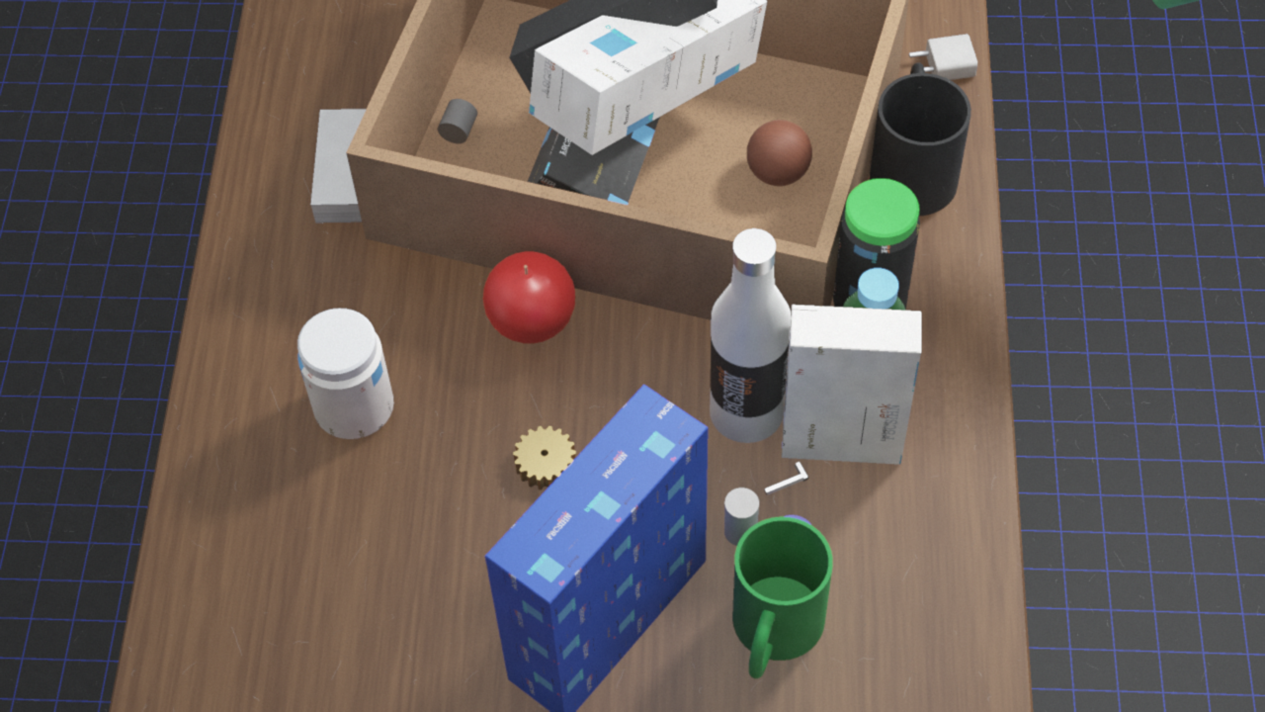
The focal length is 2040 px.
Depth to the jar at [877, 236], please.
Around 1.58 meters.
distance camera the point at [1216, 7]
Around 2.86 meters.
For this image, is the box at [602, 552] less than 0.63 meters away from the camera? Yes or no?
No.
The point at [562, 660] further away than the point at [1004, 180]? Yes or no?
No.
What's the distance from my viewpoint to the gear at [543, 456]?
Around 1.62 meters.
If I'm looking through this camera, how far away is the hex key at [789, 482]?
Around 1.61 meters.
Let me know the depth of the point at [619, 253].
Around 1.66 meters.
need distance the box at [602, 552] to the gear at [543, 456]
Around 0.26 meters.
